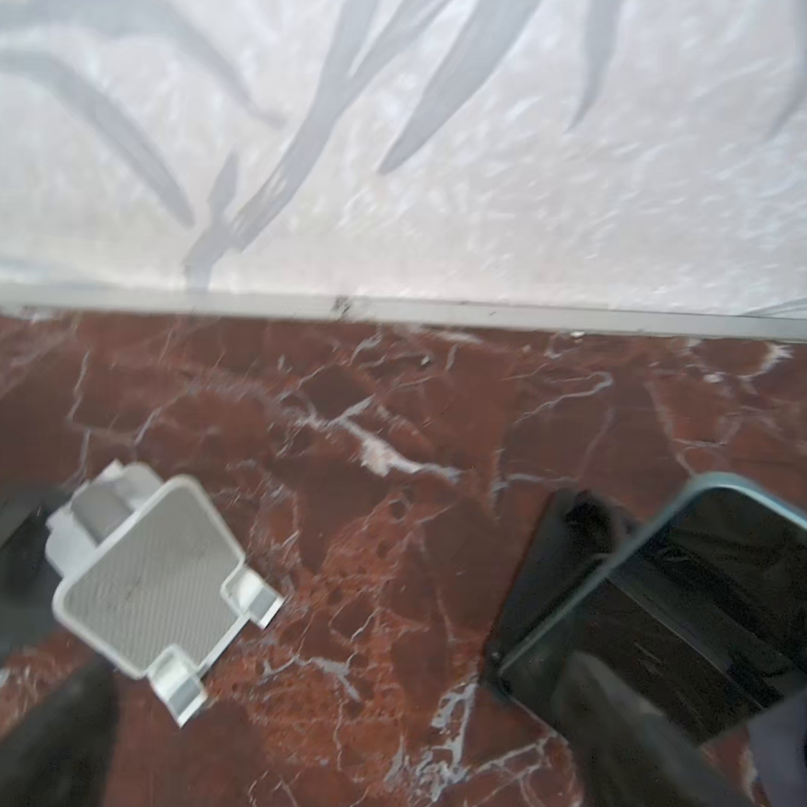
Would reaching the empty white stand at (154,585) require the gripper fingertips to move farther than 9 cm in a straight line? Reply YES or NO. YES
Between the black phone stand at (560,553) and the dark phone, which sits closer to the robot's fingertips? the dark phone
